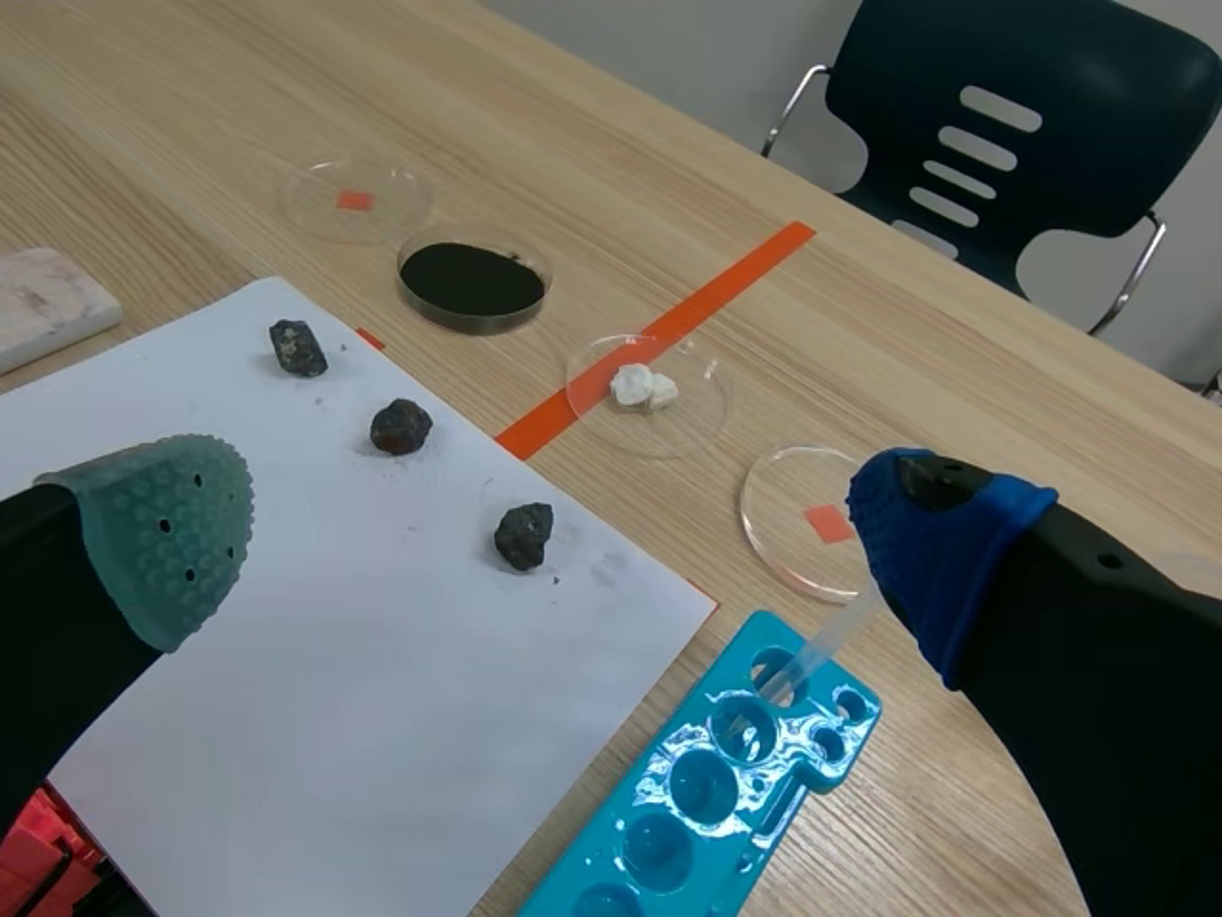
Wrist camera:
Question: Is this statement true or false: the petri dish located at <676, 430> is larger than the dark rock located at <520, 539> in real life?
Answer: true

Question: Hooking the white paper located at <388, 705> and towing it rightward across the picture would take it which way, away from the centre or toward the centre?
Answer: toward the centre

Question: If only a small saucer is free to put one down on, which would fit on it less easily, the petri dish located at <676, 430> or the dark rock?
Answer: the petri dish

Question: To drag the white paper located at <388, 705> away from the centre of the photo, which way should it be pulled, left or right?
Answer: left

